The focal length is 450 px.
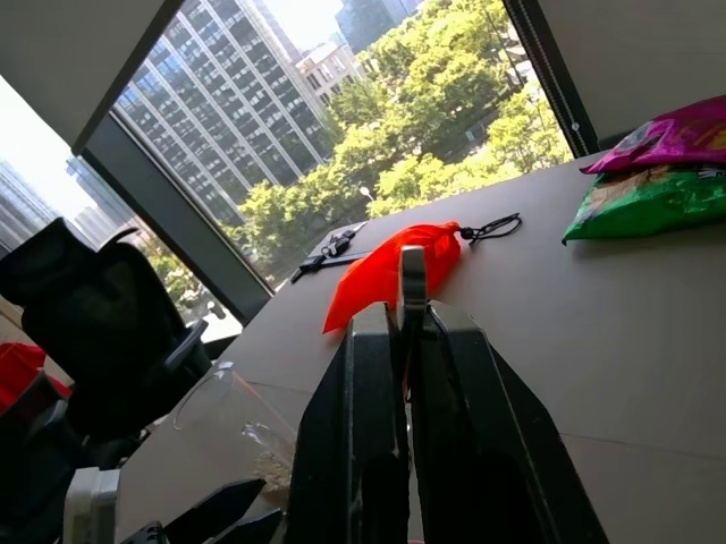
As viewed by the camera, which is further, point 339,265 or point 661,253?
point 339,265

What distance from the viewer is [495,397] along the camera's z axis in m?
0.065

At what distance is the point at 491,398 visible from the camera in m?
0.065

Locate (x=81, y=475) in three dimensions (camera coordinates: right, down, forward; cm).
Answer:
(-15.8, 11.0, 25.2)

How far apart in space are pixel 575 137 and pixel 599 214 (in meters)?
0.389

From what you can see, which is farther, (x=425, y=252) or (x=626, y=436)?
(x=425, y=252)

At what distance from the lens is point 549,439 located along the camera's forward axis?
6.2 centimetres

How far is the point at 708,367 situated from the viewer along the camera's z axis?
27.7 centimetres

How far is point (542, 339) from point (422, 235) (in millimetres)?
214

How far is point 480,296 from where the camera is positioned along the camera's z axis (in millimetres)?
465

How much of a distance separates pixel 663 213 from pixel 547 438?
39.0 cm

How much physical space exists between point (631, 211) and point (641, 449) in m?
0.214

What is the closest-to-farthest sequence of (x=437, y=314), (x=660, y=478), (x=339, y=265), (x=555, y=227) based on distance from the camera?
(x=437, y=314) < (x=660, y=478) < (x=555, y=227) < (x=339, y=265)

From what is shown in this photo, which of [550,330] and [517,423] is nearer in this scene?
[517,423]

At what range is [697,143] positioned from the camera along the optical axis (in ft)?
1.230

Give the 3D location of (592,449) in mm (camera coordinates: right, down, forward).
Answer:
(143, 105, 279)

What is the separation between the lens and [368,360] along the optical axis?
2.82 inches

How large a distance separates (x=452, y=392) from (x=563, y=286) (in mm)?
377

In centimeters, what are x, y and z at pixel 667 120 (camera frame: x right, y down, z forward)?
(28.7, -15.0, 41.9)

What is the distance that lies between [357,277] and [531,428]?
51.0 cm

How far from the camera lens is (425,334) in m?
0.081

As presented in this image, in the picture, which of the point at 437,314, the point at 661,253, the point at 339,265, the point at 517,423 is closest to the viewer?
the point at 517,423

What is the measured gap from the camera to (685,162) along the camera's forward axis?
37.8 centimetres
